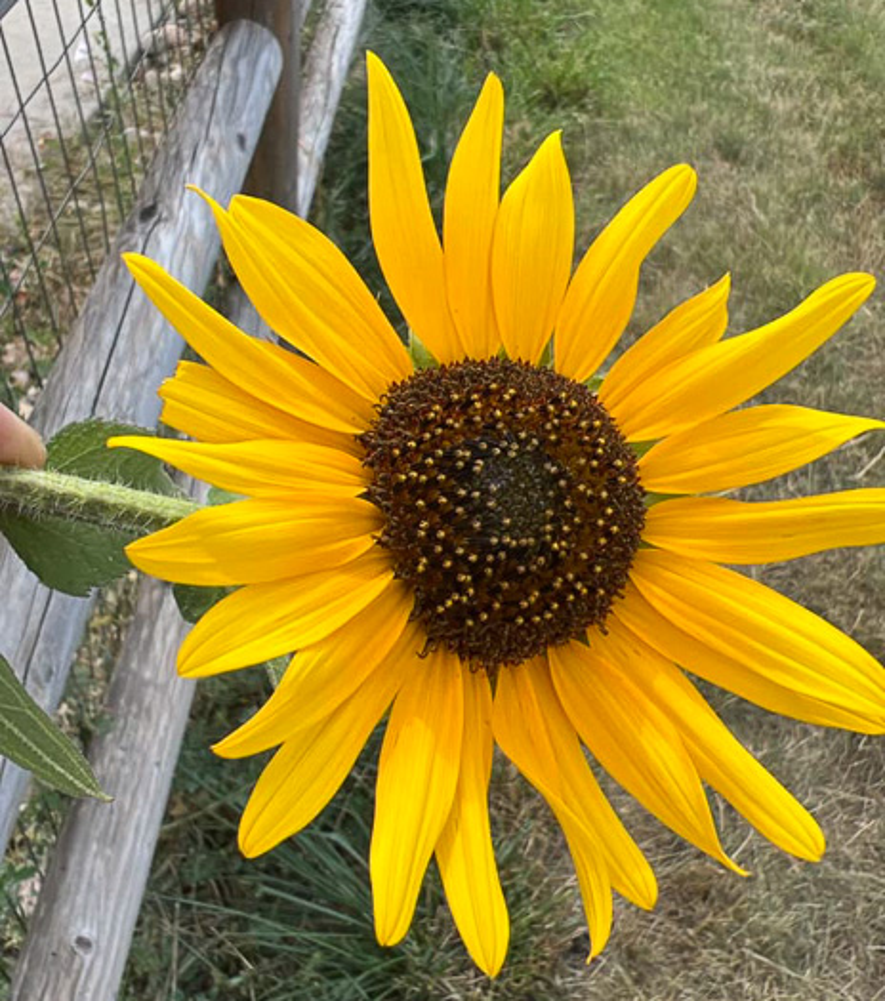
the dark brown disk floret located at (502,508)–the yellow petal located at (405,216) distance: 0.035 metres
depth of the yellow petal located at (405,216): 0.209 metres
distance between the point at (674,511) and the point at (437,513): 0.030 metres
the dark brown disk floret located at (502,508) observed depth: 0.210 metres
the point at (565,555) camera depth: 0.213 metres
